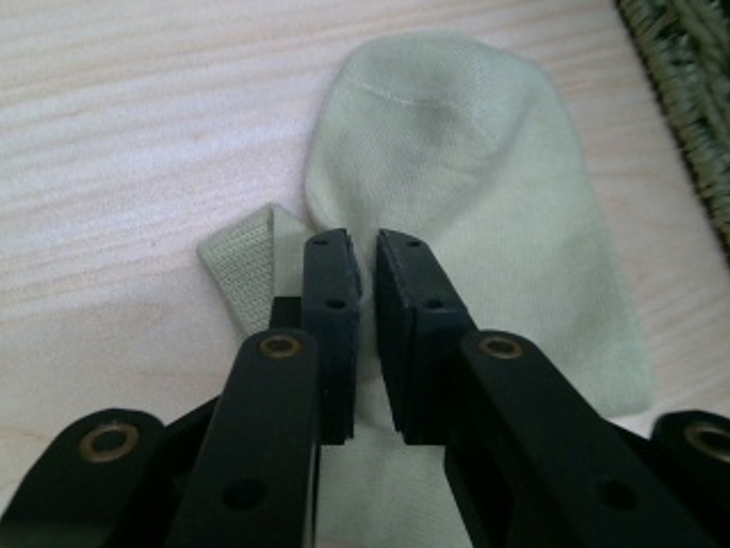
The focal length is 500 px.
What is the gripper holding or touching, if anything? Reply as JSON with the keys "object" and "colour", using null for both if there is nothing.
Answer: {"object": "sock", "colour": "pale green"}
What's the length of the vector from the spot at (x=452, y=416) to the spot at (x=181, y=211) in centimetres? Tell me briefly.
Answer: About 7.8cm, straight-line.
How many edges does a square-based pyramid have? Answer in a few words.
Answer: Eight edges.
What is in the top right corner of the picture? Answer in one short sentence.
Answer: It is the edge of something dark green with a woven texture.
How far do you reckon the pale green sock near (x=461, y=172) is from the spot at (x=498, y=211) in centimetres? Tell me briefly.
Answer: That's roughly 1.2cm.
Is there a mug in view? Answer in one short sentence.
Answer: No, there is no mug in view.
